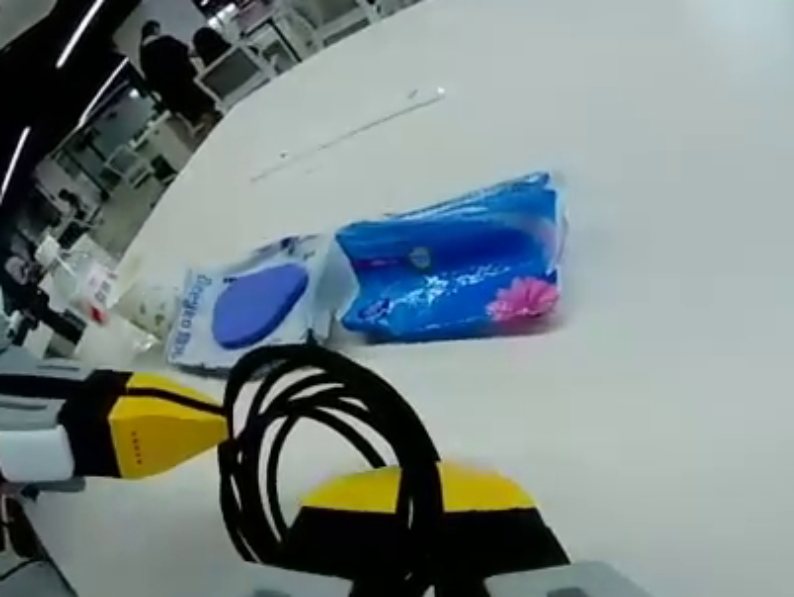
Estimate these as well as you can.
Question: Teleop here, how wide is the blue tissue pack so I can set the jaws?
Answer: About 7.9 cm.

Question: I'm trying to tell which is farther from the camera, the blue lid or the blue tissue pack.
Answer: Probably the blue lid.

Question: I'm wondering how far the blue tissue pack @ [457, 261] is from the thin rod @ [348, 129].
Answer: The distance is about 31.6 cm.

